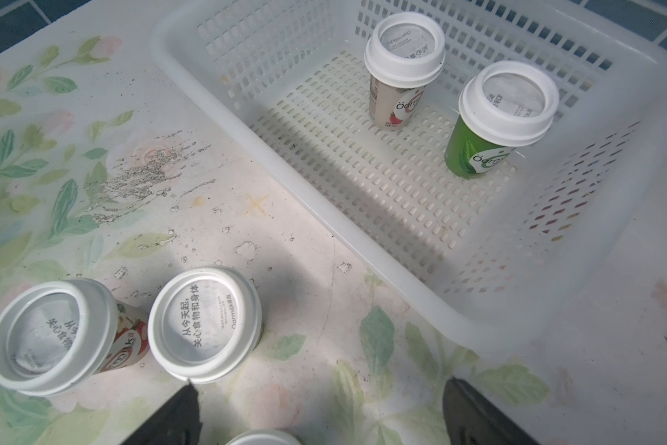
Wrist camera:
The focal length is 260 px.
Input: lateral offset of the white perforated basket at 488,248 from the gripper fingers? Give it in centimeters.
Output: Right: 14.9 cm
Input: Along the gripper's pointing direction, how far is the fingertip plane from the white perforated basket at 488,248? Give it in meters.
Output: Approx. 0.143 m
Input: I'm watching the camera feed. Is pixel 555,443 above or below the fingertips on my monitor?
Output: Below
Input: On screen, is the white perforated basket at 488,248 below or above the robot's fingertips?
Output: Above
